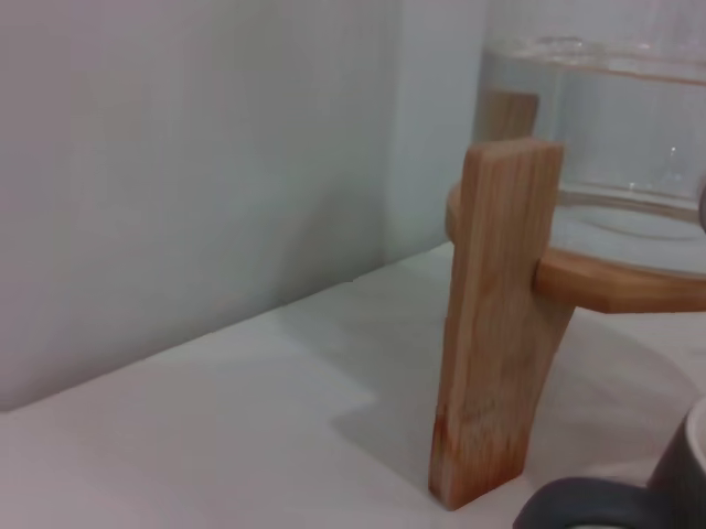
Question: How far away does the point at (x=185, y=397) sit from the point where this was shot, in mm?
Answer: 318 millimeters.

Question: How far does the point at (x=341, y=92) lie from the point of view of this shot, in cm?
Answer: Roughly 38.8 centimeters.

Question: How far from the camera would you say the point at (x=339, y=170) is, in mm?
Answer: Depth: 410 millimeters.

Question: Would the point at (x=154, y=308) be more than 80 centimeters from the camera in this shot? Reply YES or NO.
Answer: NO.

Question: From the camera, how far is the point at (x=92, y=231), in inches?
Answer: 12.2 inches, roughly.

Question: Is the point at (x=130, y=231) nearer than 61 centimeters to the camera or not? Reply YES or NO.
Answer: YES.

